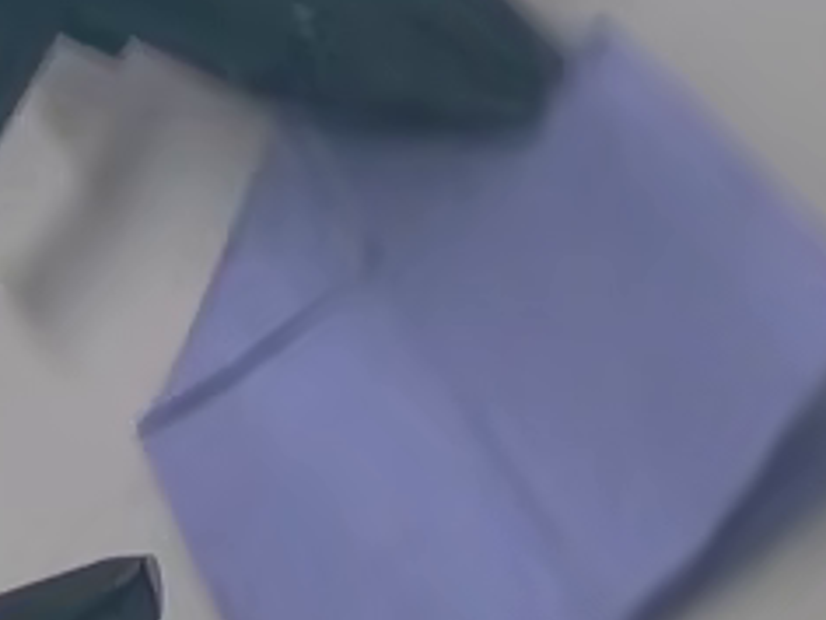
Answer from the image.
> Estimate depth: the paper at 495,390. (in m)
0.161
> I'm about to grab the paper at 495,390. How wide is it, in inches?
3.3
